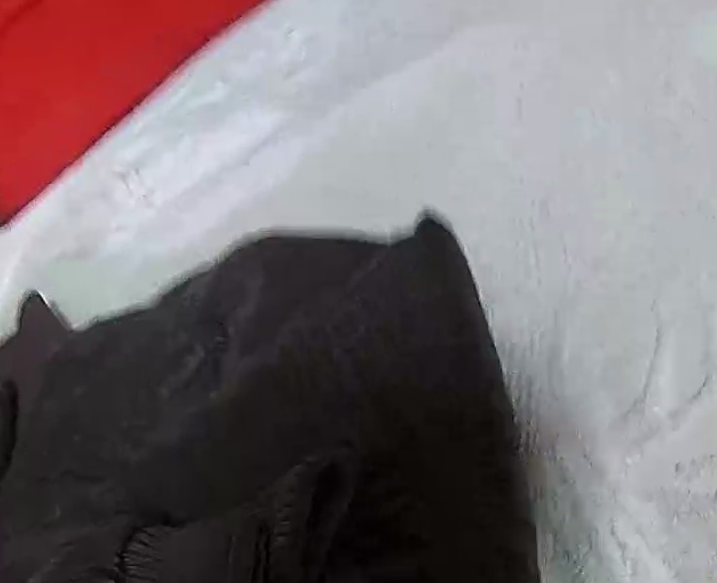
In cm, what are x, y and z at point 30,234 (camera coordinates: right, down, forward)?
(-27.9, -5.6, 47.1)

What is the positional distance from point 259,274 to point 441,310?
0.078m

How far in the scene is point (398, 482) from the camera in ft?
0.418

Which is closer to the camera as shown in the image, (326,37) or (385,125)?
(385,125)

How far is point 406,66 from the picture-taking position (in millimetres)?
304

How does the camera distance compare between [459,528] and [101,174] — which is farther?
[101,174]

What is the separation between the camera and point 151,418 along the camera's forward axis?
20.2cm

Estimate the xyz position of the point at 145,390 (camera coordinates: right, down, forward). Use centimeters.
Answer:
(-7.9, 3.6, 21.5)

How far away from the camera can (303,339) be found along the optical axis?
0.541 feet

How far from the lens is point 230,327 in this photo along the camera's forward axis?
20.1 centimetres

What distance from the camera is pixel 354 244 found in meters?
0.191

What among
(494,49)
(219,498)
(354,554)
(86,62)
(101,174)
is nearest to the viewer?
(354,554)

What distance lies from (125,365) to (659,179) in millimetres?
214

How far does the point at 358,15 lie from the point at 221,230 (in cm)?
18.5

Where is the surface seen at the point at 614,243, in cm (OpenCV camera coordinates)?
(8.2, -1.7, 18.4)

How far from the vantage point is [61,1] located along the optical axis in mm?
545

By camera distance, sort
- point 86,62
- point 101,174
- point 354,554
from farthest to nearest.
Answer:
point 86,62 → point 101,174 → point 354,554

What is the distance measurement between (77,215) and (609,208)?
372mm

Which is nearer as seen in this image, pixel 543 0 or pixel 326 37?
pixel 543 0

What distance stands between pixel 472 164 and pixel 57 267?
302 mm

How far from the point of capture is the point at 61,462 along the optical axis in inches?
8.84

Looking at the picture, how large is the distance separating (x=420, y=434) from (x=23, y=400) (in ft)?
0.779

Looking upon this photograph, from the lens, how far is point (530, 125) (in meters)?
0.233
